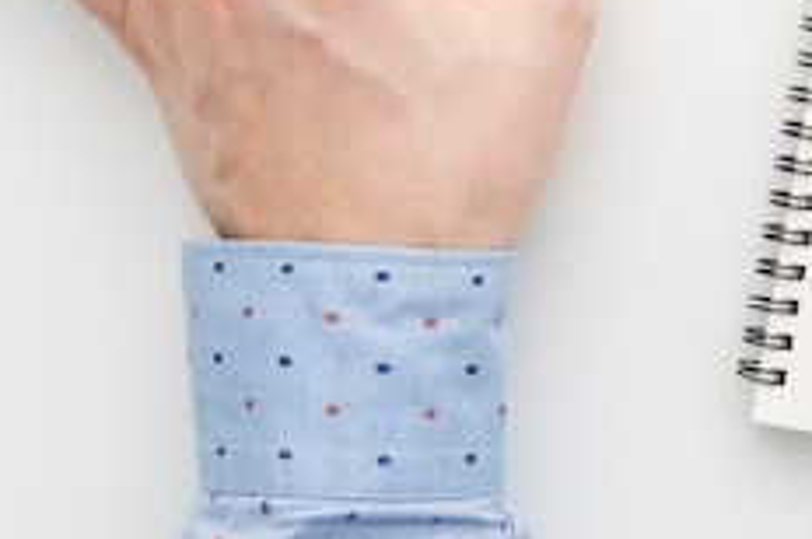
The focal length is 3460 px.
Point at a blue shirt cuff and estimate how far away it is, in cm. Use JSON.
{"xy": [348, 369], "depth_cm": 81.2}
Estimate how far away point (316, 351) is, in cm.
81.2
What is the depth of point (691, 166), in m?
0.851
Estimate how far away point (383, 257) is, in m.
0.815
